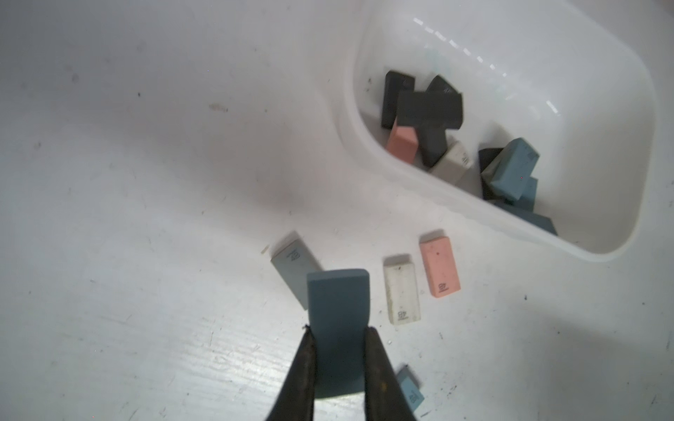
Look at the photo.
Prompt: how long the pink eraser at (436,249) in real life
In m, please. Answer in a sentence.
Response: Lengthwise, the pink eraser at (436,249) comes in at around 0.045 m.

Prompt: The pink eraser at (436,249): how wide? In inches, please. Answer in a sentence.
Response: The true width of the pink eraser at (436,249) is 1.1 in.

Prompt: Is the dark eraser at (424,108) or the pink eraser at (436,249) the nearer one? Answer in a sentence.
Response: Of the two, the dark eraser at (424,108) and the pink eraser at (436,249), the one nearest the camera is the dark eraser.

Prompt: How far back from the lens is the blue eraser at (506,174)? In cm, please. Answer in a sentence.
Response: Seen from the camera, the blue eraser at (506,174) lies at a depth of 19.2 cm.

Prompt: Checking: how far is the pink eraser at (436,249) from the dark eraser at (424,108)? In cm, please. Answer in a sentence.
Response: The distance from the pink eraser at (436,249) to the dark eraser at (424,108) is 10.7 cm.

